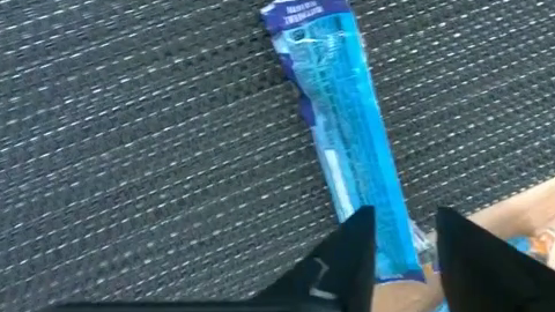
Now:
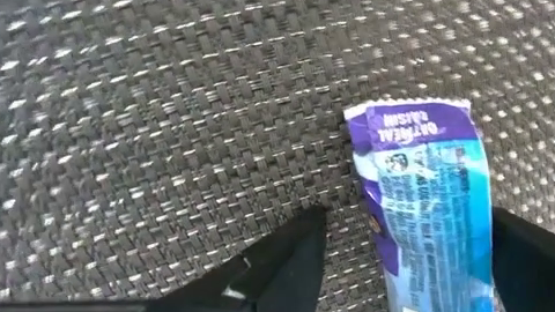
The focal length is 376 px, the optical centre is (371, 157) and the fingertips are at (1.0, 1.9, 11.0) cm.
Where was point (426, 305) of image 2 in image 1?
[337, 139]
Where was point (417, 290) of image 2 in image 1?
[330, 129]
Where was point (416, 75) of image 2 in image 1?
out of view
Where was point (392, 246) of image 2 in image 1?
[308, 103]
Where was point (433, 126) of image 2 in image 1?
[319, 8]
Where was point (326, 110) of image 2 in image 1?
[247, 12]
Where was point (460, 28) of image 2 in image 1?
out of view
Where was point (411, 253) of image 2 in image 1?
[319, 101]
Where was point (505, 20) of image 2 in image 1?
out of view
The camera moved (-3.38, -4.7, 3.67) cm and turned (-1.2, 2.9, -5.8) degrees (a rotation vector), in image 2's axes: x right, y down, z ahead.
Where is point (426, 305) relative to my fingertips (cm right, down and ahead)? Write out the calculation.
Match in image 1: (337, 139)
Lens distortion: small
Corrected for the turn = (337, 139) rotated by (1.2, -2.9, 5.8) degrees = (320, 127)
Disparity in y = 127 − 305 = -178 px
Pixels from centre = 127 − 157 = -30 px
Depth = (focal length × move down − pixels from centre × move ahead) / disparity = (376 × (-4.7) − (-30) × 3.67) / (-178) = (-1767.2 − (-110.1)) / (-178) = -1657.1 / (-178) = 9.3 cm
Right of the camera = (x − centre x) × depth / focal length = (426 − 371) × 9.3 / 376 = 1.4 cm
Down from the camera = (y − centre y) × depth / focal length = (305 − 157) × 9.3 / 376 = 3.7 cm
From the fingertips = (right, down, depth) − fingertips = (1.4, 3.7, 9.3) − (1.0, 1.9, 11.0) = (0.4, 1.8, -1.7) cm
Would the fingertips close on that exact spot? maybe
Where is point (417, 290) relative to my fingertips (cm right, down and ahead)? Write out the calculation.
Match in image 1: (330, 129)
Lens distortion: small
Corrected for the turn = (330, 129) rotated by (1.2, -2.9, 5.8) degrees = (314, 116)
Disparity in y = 116 − 290 = -174 px
Pixels from centre = 116 − 157 = -41 px
Depth = (focal length × move down − pixels from centre × move ahead) / disparity = (376 × (-4.7) − (-41) × 3.67) / (-174) = (-1767.2 − (-150.47)) / (-174) = -1616.73 / (-174) = 9.3 cm
Right of the camera = (x − centre x) × depth / focal length = (417 − 371) × 9.3 / 376 = 1.1 cm
Down from the camera = (y − centre y) × depth / focal length = (290 − 157) × 9.3 / 376 = 3.3 cm
From the fingertips = (right, down, depth) − fingertips = (1.1, 3.3, 9.3) − (1.0, 1.9, 11.0) = (0.1, 1.4, -1.7) cm
Would the fingertips close on that exact spot? yes
